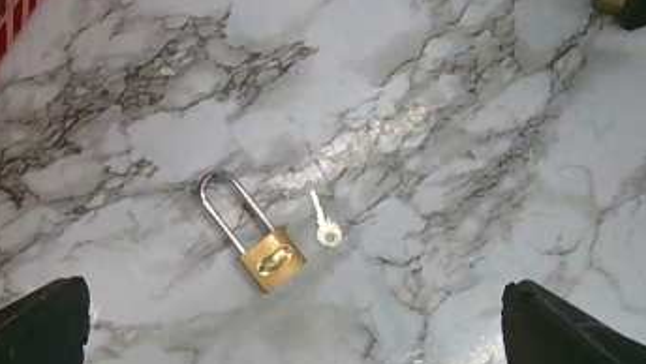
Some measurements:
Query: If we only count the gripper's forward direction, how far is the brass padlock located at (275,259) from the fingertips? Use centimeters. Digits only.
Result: 15.9
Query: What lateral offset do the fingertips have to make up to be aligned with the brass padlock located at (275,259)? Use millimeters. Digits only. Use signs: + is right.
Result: -21
